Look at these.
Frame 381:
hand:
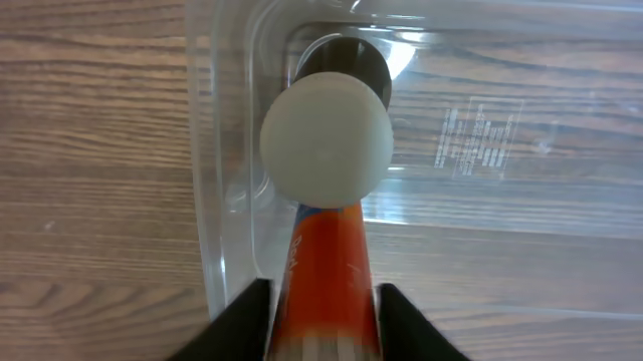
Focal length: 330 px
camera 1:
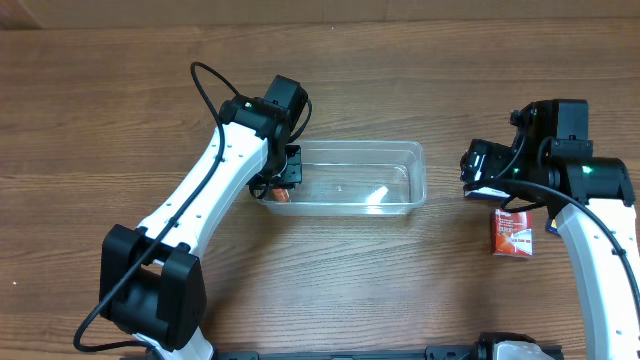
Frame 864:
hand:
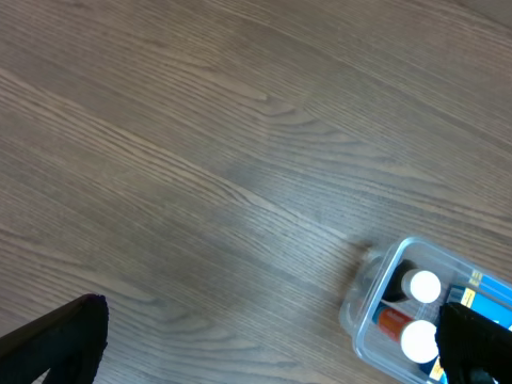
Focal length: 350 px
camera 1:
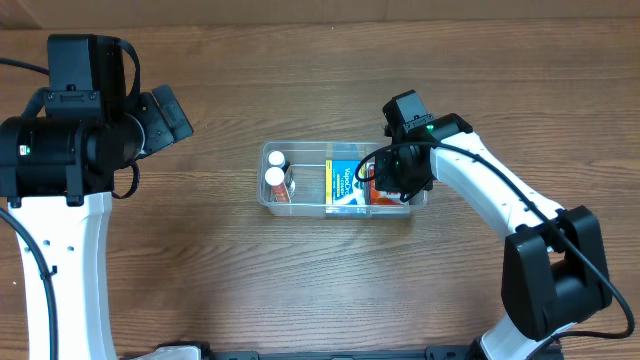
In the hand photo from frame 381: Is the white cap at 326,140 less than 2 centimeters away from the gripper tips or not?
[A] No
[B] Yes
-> [A]
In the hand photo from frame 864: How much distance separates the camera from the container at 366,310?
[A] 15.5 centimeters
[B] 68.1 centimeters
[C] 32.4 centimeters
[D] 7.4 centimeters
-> [C]
